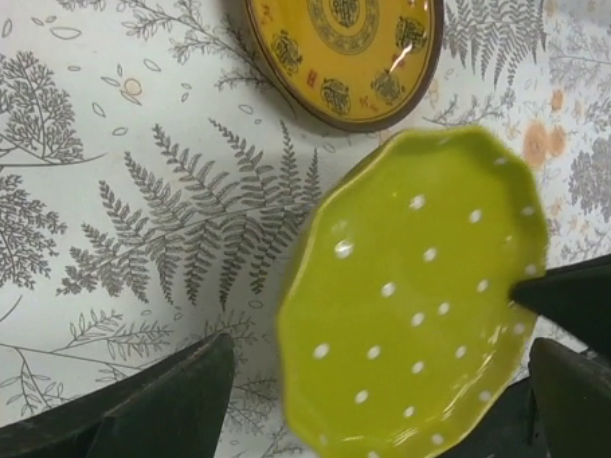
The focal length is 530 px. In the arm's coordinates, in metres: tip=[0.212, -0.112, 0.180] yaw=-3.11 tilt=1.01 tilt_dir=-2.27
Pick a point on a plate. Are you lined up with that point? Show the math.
Plate: pixel (403, 336)
Where the gripper would land, going straight down: (146, 273)
Gap right in the picture ≈ 0.106 m
Gap up in the picture ≈ -0.039 m
Picture right, in the arm's axes = (cos(yaw), sin(yaw)) = (cos(-3.11), sin(-3.11)) = (-1.000, -0.032)
Picture up, in the arm's axes = (-sin(yaw), cos(yaw)) = (0.032, -1.000)
Move = gap right * picture right + gap up * picture up = 0.106 * (-1.000, -0.032) + (-0.039) * (0.032, -1.000) = (-0.107, 0.036) m
Goal = tip + move = (0.212, -0.112) + (-0.107, 0.036) = (0.105, -0.076) m
Distance to move = sqrt((-0.107)^2 + 0.036^2) = 0.113 m
Lined up (within 0.02 m)? 0.113 >= 0.02, so no
